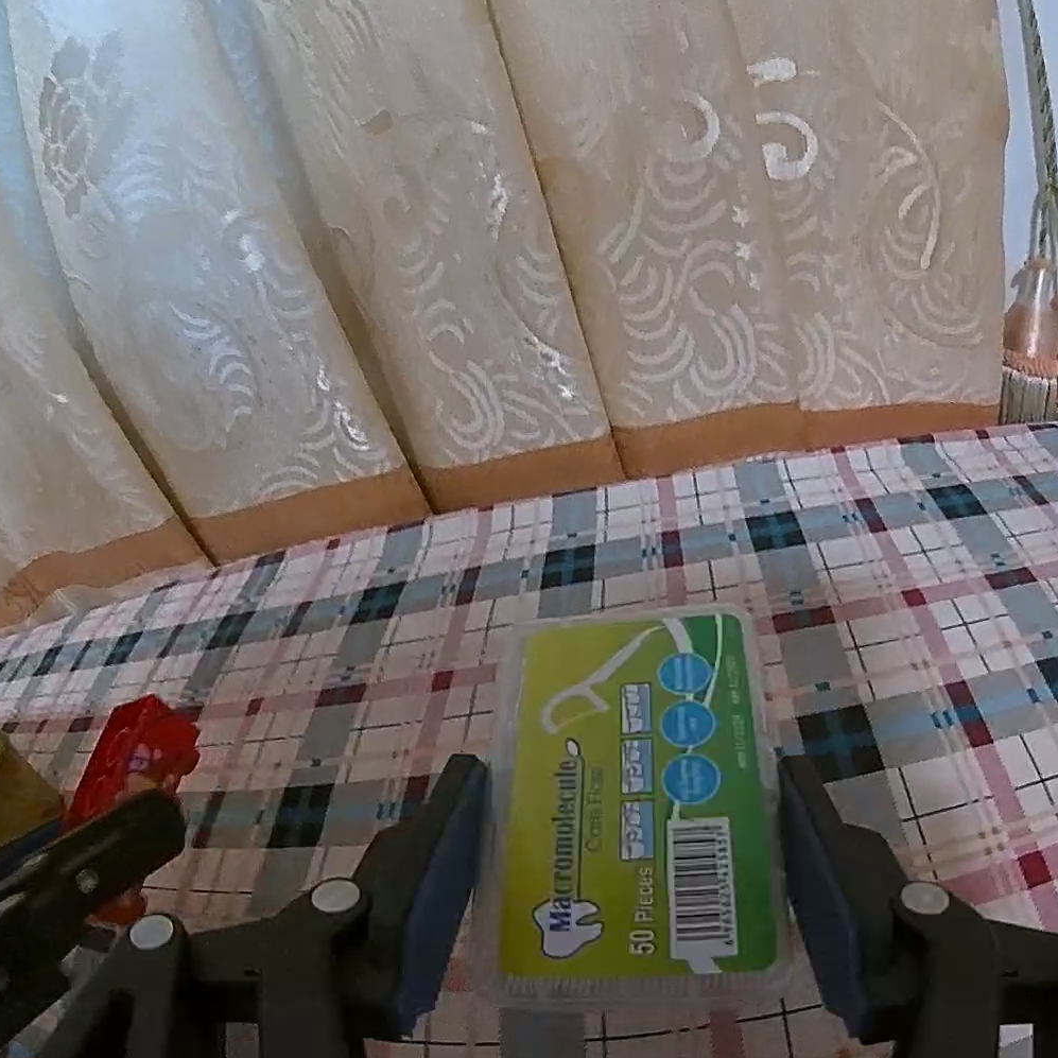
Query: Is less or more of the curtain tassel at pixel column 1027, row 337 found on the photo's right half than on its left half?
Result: more
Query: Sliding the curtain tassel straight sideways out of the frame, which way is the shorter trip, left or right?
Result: right
